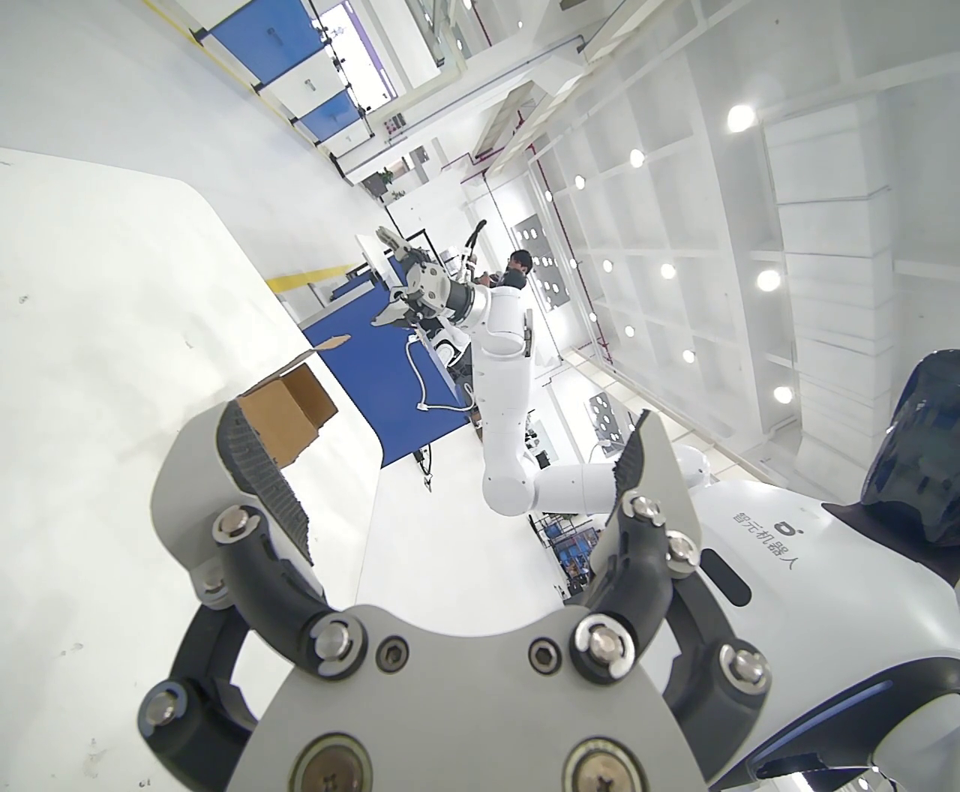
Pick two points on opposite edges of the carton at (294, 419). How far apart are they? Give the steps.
Physical span ≈ 7.5 cm
Opposite edges: (268, 378), (310, 444)
Span in the image = √((310 − 268)² + (444 − 378)²) = 78 px
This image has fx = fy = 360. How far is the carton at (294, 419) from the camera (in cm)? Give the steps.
Distance = focal length × physical span ÷ span in the image = 360 × 7.5 ÷ 78 = 34.6 cm
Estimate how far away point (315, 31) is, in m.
3.35
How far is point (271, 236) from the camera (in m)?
2.60
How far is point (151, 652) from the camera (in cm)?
22.9
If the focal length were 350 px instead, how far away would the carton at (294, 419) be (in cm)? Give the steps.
Distance = focal length × physical span ÷ span in the image = 350 × 7.5 ÷ 78 = 33.7 cm
